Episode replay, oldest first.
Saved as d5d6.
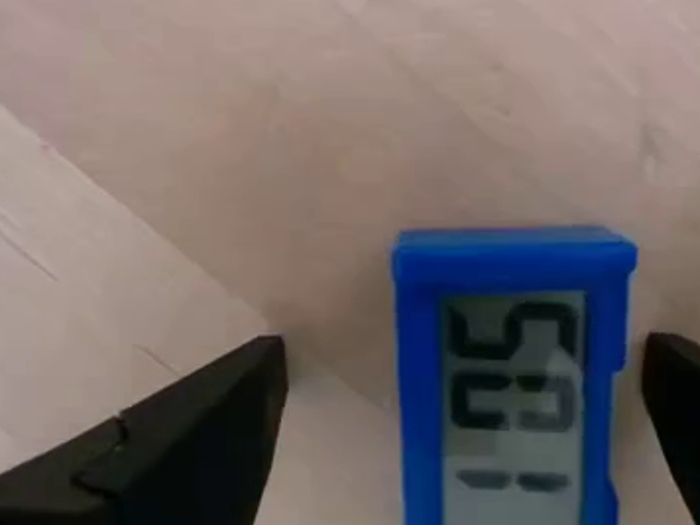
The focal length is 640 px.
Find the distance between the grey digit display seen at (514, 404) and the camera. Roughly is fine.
~3 in
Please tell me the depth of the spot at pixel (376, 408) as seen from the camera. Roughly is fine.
~4 in
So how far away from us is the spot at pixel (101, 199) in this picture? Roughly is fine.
~4 in
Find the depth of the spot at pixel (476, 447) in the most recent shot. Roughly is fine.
~3 in
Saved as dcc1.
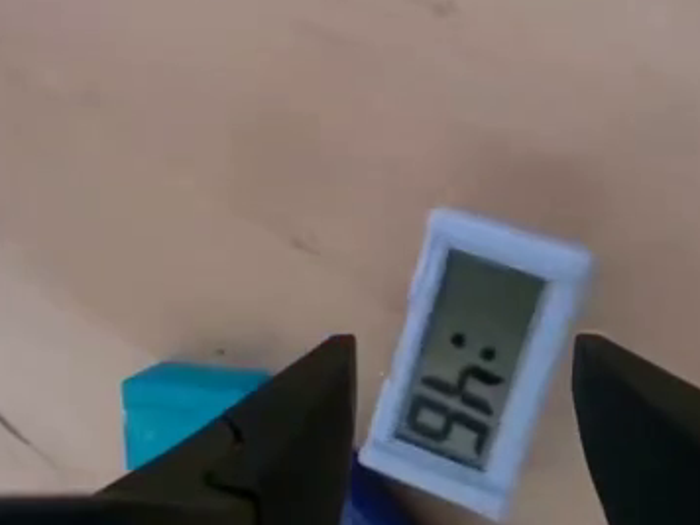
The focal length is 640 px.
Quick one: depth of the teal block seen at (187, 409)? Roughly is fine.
~6 in
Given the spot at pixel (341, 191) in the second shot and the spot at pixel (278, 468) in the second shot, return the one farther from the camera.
The spot at pixel (341, 191) in the second shot
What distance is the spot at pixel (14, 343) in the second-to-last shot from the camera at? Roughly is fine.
~4 in
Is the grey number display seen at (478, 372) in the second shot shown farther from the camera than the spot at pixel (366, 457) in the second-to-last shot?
Yes
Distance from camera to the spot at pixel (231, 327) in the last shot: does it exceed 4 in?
Yes
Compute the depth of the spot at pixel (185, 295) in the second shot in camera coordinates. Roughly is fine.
~7 in
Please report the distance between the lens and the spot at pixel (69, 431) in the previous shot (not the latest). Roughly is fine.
~4 in
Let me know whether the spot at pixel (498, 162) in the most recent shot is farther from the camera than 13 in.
No
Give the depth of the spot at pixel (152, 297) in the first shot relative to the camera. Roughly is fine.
~4 in
